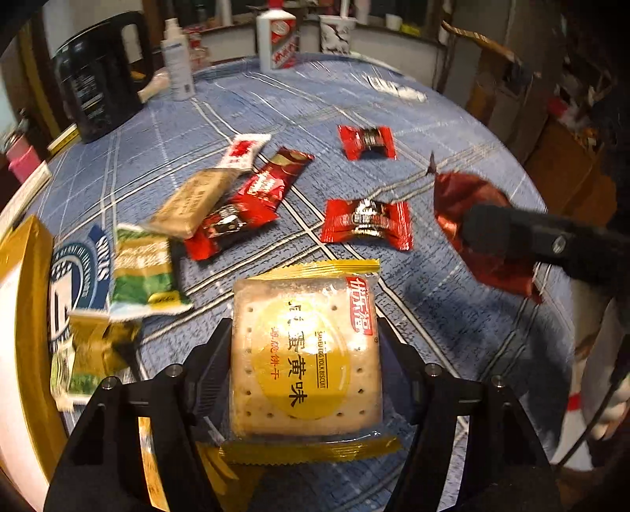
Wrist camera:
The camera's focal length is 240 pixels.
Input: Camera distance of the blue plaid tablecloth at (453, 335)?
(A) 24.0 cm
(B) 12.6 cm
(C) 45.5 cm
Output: (B) 12.6 cm
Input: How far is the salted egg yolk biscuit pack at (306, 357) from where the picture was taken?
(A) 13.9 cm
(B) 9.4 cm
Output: (B) 9.4 cm
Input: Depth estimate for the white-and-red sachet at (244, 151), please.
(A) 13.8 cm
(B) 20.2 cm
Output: (B) 20.2 cm
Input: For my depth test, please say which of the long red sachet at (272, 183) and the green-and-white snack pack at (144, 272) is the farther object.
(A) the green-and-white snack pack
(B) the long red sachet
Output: (B) the long red sachet
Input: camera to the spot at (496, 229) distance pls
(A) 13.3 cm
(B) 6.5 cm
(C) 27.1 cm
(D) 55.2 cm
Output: (B) 6.5 cm
